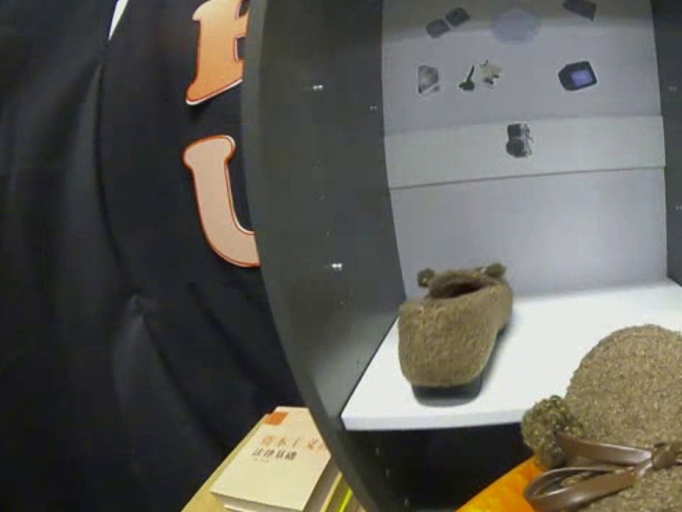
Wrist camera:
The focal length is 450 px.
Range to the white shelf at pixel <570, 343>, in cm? Around 34.6 cm
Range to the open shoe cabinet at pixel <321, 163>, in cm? Around 36.5 cm
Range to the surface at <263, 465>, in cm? Around 56.9 cm
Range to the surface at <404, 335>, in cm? Around 29.6 cm
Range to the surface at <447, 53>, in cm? Around 50.4 cm
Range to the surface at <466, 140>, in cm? Around 51.2 cm
